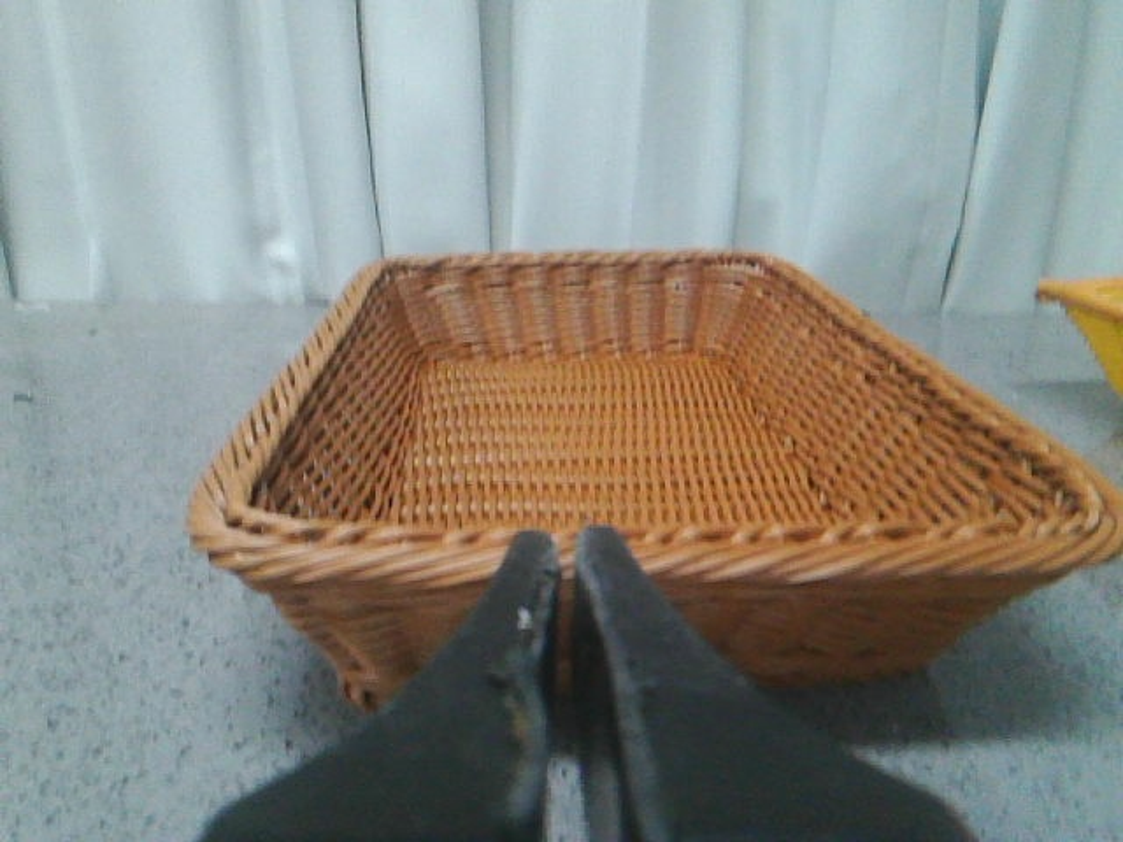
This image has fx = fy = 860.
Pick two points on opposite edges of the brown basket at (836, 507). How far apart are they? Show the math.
True span ≈ 24.3 cm
Opposite edges: (195, 492), (1060, 446)
Span in pixels = sqrt((1060 - 195)^2 + (492 - 446)^2) = 866 px
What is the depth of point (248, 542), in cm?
19.6
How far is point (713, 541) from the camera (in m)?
0.20
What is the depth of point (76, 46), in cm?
60.5
